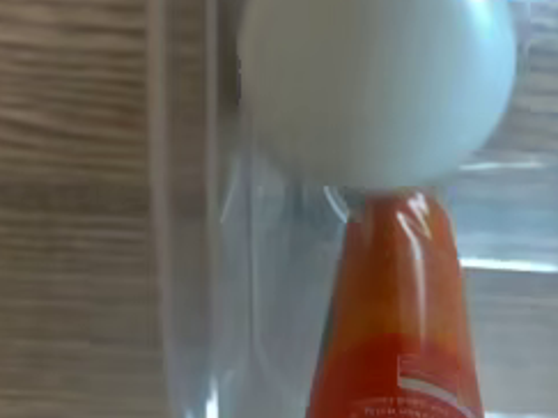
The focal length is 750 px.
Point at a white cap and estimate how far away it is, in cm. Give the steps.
Location: (375, 24)
Endpoints: (239, 48), (515, 48)
Size in pixels = 515 - 239 = 276 px
Physical size ~ 2.8 cm
Distance = focal length * physical size / size in pixels = 750 * 2.8 / 276 = 7.6 cm
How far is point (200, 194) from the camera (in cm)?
20.2
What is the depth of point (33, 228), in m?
0.204
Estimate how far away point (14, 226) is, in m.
0.203
